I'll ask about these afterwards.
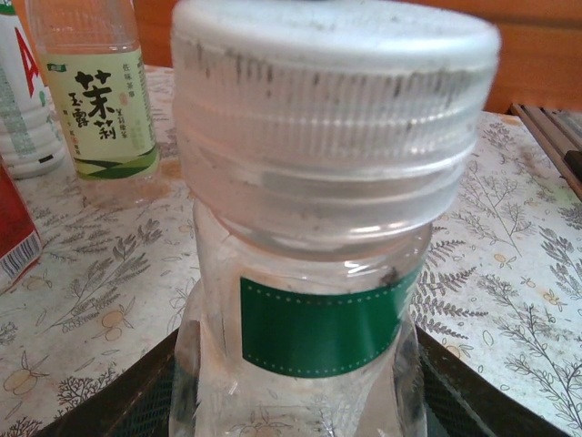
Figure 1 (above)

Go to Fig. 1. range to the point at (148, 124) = 26.1cm
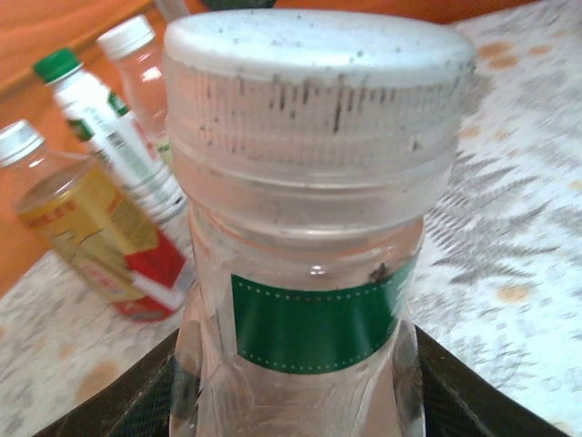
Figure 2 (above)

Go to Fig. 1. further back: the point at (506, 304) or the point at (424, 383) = The point at (506, 304)
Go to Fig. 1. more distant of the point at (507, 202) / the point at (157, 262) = The point at (507, 202)
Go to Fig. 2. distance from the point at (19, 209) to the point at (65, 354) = 16.6cm
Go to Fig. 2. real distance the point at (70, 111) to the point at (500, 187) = 39.7cm
